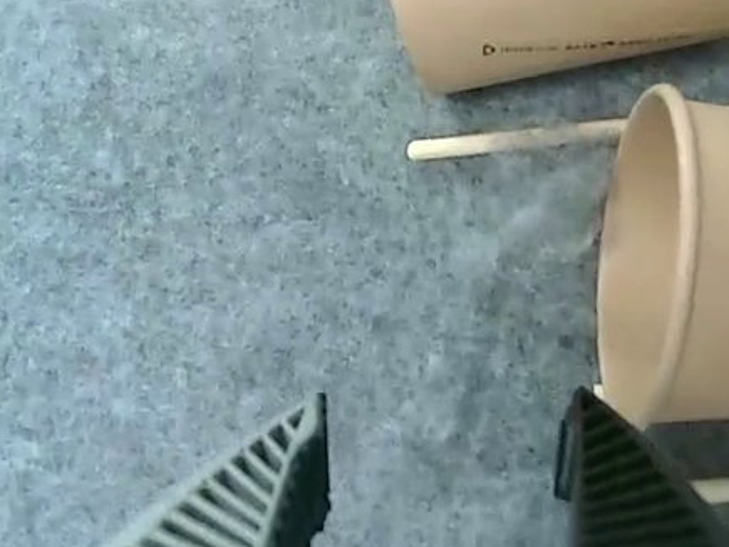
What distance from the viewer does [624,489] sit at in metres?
0.099

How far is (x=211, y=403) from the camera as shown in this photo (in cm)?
21.6

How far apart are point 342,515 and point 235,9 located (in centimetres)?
16.1

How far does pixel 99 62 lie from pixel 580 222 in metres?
0.163

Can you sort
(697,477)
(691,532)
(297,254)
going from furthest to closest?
(297,254), (697,477), (691,532)

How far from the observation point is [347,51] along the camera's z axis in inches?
9.26

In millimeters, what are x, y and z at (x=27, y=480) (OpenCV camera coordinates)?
(-96, 59, 222)

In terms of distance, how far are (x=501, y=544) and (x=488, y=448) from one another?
2.4 centimetres

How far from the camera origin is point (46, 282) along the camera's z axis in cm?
23.7

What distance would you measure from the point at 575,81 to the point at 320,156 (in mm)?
78

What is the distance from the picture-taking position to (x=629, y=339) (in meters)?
0.191

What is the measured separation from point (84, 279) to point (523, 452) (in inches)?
5.50

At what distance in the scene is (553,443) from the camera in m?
0.193

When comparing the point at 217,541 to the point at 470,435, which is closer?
the point at 217,541

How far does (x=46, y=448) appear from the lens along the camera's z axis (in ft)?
0.731

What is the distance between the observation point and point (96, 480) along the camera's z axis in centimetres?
21.7

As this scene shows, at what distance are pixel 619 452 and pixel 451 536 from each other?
96 mm

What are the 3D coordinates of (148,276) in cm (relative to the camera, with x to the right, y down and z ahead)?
(-6.4, 0.1, 23.0)

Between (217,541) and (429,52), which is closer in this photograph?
(217,541)

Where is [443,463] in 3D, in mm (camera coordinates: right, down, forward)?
(21, 50, 197)

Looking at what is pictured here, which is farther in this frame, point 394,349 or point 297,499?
point 394,349

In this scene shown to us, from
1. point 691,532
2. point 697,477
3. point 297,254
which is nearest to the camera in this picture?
point 691,532

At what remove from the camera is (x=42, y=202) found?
0.245 m
